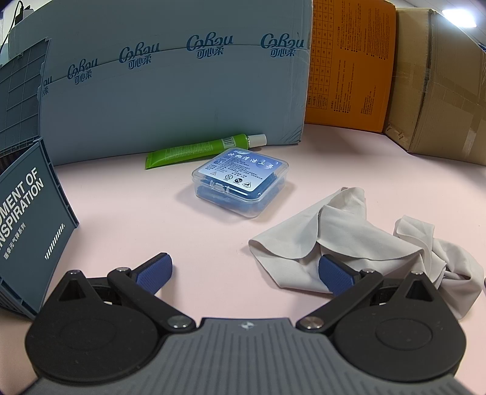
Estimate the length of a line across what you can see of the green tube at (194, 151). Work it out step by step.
Real size ~ 16.0 cm
Endpoints: (145, 161), (266, 137)
Apparent size = sqrt((266 - 145)**2 + (161 - 137)**2) = 123 px
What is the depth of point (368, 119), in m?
0.380
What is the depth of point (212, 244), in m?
0.168
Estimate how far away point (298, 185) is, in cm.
23.3
